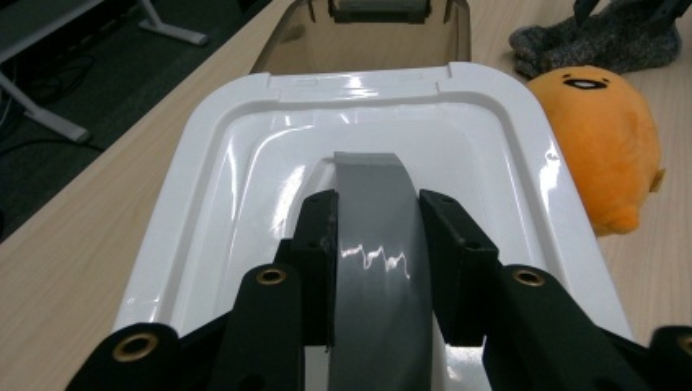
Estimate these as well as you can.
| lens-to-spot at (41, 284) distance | 0.34 m. |
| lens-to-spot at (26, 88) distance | 1.80 m. |
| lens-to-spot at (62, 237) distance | 0.37 m. |
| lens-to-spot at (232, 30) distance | 1.87 m. |
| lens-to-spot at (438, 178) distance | 0.17 m. |
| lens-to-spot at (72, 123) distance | 1.60 m. |
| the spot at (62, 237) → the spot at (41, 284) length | 0.05 m. |
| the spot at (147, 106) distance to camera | 1.59 m. |
